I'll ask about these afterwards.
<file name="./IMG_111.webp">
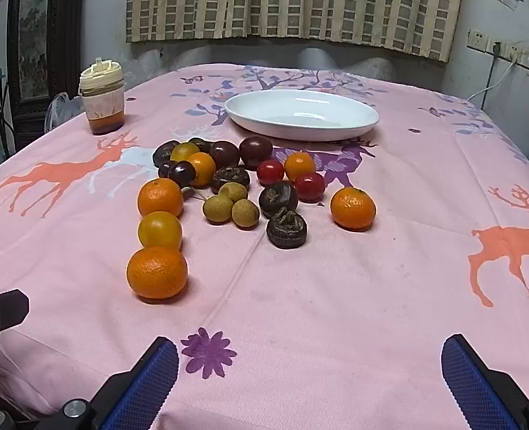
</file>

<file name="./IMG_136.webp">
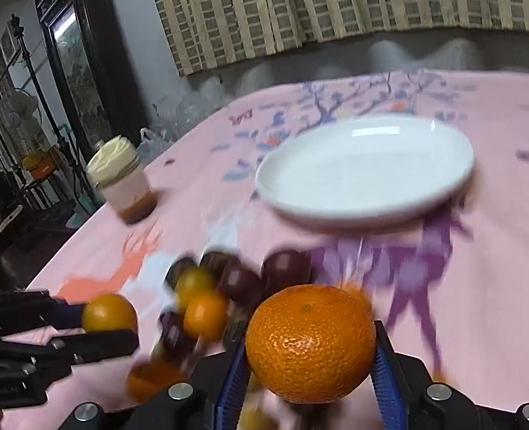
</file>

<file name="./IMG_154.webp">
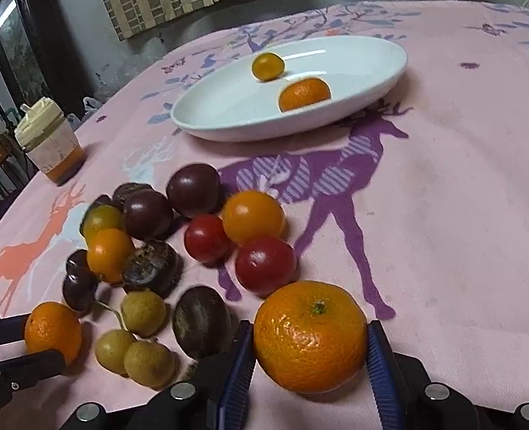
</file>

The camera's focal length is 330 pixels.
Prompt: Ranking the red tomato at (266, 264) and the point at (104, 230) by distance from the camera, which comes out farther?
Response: Farther: the point at (104, 230)

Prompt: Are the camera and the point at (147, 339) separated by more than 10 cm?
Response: Yes.

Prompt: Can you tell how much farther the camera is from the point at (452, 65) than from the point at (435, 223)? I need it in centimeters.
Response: Roughly 13.6 cm.

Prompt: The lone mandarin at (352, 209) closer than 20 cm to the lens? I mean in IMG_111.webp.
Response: No.

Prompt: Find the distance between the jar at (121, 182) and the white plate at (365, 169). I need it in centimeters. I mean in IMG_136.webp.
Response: ~34.3 cm

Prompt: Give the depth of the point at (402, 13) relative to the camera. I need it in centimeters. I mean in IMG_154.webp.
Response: Maybe 50.5 cm.

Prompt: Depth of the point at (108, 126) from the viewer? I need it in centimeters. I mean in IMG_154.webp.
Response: It's roughly 51.0 cm from the lens.

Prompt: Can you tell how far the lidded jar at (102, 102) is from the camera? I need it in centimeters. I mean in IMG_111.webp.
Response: The depth is 49.8 cm.

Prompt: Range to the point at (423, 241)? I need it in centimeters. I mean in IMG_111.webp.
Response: It's 27.7 cm away.

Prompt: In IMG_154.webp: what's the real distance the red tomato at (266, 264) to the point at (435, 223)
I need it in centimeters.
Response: The distance is about 9.6 cm.

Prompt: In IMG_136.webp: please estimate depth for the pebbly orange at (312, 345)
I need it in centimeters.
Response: Looks like 9.6 cm.

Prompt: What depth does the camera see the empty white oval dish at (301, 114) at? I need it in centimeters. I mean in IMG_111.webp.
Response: It's about 57.9 cm away.

